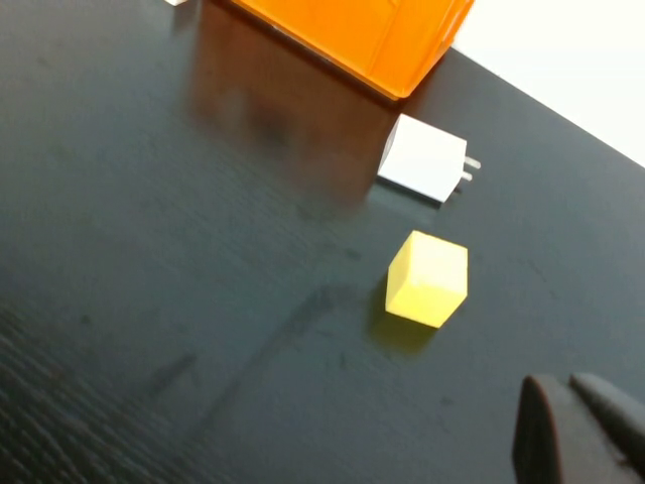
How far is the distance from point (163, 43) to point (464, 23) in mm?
289

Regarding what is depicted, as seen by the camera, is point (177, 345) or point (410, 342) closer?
point (177, 345)

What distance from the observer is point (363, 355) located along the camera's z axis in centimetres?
33.7

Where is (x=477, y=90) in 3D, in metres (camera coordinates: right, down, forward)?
(0.140, -0.149, 0.553)

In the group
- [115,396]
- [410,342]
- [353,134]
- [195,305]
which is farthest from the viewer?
[353,134]

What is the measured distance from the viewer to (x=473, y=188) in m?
0.46

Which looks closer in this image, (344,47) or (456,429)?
(456,429)

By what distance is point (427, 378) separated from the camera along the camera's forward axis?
34.3 cm

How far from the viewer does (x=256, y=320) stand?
0.33 meters

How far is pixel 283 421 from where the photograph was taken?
0.30 m

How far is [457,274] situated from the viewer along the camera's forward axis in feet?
1.14

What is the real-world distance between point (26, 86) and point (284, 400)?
246 millimetres

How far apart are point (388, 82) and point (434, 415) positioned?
0.28m

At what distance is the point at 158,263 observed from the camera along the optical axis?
32.9cm

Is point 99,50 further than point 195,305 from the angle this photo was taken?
Yes

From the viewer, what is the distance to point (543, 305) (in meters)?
0.41

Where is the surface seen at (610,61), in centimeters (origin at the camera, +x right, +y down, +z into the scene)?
(25.5, -17.1, 54.3)

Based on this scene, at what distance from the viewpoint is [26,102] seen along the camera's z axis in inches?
14.37

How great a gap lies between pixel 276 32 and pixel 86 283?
0.935 ft

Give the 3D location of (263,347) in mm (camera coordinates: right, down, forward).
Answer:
(-30, 48, 319)

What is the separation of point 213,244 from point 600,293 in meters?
0.28

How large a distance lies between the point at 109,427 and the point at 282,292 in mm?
116

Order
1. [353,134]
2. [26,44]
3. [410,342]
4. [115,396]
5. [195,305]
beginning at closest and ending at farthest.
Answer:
[115,396] < [195,305] < [410,342] < [26,44] < [353,134]
